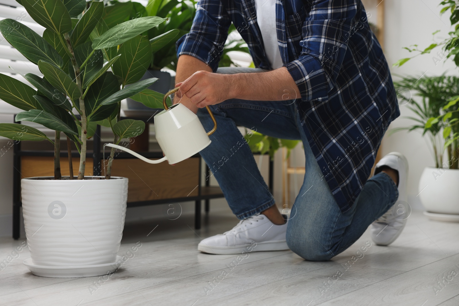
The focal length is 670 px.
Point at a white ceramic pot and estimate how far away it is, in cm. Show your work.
Location: (73, 220)
Endpoints: (24, 222), (125, 216)
Apparent size = √((125 - 24)² + (222 - 216)²) = 101 px
Physical size ≈ 28.4 cm
Distance from the camera = focal length × physical size / apparent size = 670 × 28.4 / 101 = 188.4 cm
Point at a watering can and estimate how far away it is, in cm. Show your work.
Location: (177, 133)
Endpoints: (106, 146), (214, 117)
Apparent size = √((214 - 106)² + (146 - 117)²) = 112 px
Physical size ≈ 30.1 cm
Distance from the camera = focal length × physical size / apparent size = 670 × 30.1 / 112 = 180.1 cm
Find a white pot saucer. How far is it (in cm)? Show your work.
Location: (73, 270)
Endpoints: (29, 270), (119, 266)
Apparent size = √((119 - 29)² + (270 - 266)²) = 90 px
Physical size ≈ 25.5 cm
Distance from the camera = focal length × physical size / apparent size = 670 × 25.5 / 90 = 189.8 cm
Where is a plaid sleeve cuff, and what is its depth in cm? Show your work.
Location: (309, 77)
Endpoints: (297, 59), (322, 98)
Apparent size = √((322 - 297)² + (98 - 59)²) = 46 px
Physical size ≈ 13.7 cm
Distance from the camera = focal length × physical size / apparent size = 670 × 13.7 / 46 = 199.5 cm
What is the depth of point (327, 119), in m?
2.225
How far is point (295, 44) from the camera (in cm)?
222.1
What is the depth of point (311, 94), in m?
2.003
